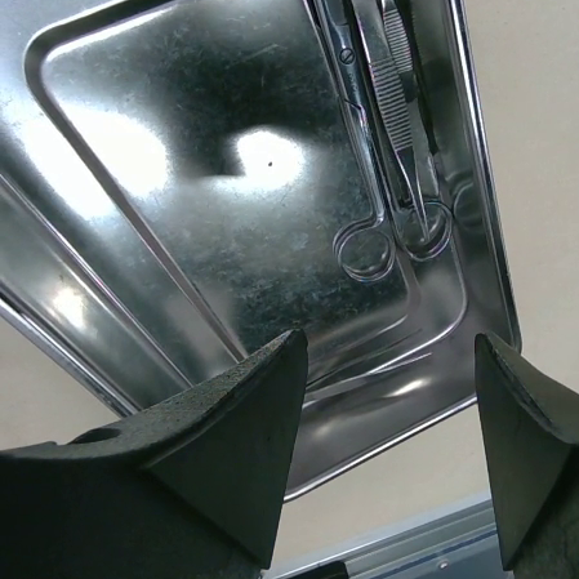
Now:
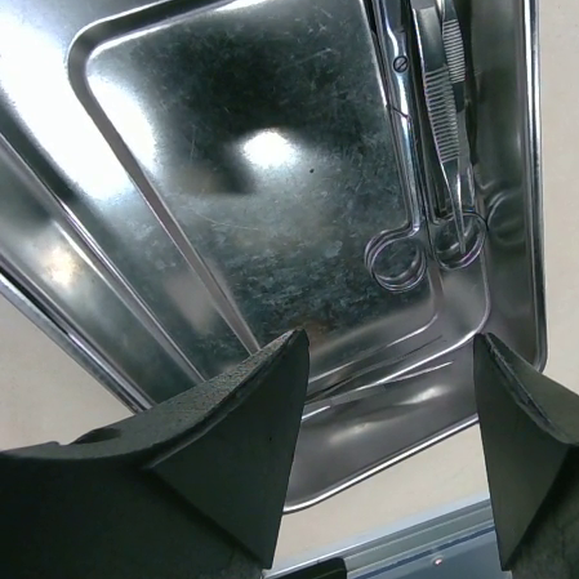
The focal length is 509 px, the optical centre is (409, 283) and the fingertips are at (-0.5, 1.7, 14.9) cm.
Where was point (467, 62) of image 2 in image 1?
[413, 51]
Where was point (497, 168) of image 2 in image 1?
[456, 157]
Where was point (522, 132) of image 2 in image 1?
[466, 120]
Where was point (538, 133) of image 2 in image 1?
[481, 120]
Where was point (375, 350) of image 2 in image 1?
[354, 343]
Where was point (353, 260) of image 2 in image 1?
[320, 252]
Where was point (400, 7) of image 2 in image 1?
[341, 1]
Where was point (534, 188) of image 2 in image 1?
[485, 175]
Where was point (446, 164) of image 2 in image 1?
[401, 153]
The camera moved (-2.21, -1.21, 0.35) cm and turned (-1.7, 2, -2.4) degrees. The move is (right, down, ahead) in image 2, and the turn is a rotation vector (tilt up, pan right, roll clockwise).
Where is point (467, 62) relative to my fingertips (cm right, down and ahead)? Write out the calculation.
In image 1: (413, 51)
Lens distortion: small
With the camera's turn undone = (413, 51) rotated by (1.7, -2, 2.4) degrees = (405, 33)
Parallax in x = 405 - 467 = -62 px
Pixels from centre = 405 - 409 = -4 px
Depth = (focal length * move right - pixels from centre * move ahead) / parallax = (509 * (-2.21) - (-4) * 0.35) / (-62) = (-1124.89 - (-1.4)) / (-62) = -1123.49 / (-62) = 18.1 cm
Right of the camera = (x - centre x) * depth / focal length = (467 - 409) * 18.1 / 509 = 2.1 cm
Down from the camera = (y - centre y) * depth / focal length = (62 - 283) * 18.1 / 509 = -7.9 cm
Offset = (right, down, depth) - fingertips = (2.1, -7.9, 18.1) - (-0.5, 1.7, 14.9) = (2.6, -9.6, 3.2) cm
Between the fingers? no
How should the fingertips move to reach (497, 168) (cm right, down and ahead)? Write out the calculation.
In image 1: (456, 157)
Lens distortion: small
With the camera's turn undone = (456, 157) rotated by (1.7, -2, 2.4) degrees = (444, 143)
Parallax in x = 444 - 497 = -53 px
Pixels from centre = 444 - 409 = 35 px
Depth = (focal length * move right - pixels from centre * move ahead) / parallax = (509 * (-2.21) - 35 * 0.35) / (-53) = (-1124.89 - 12.25) / (-53) = -1137.14 / (-53) = 21.5 cm
Right of the camera = (x - centre x) * depth / focal length = (497 - 409) * 21.5 / 509 = 3.7 cm
Down from the camera = (y - centre y) * depth / focal length = (168 - 283) * 21.5 / 509 = -4.9 cm
Offset = (right, down, depth) - fingertips = (3.7, -4.9, 21.5) - (-0.5, 1.7, 14.9) = (4.2, -6.6, 6.6) cm
Between the fingers? no
